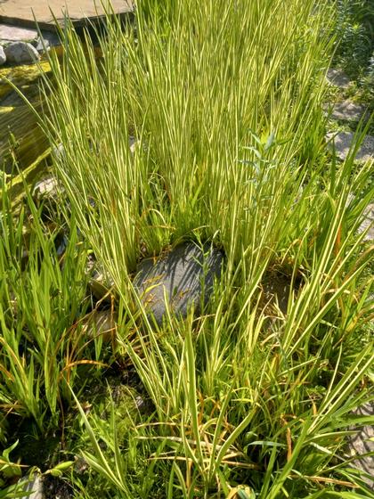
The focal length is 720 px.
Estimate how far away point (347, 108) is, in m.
4.358
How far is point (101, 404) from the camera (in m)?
2.786
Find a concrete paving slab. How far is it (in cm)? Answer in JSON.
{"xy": [348, 111], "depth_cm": 432.3}
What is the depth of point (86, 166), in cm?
303.5
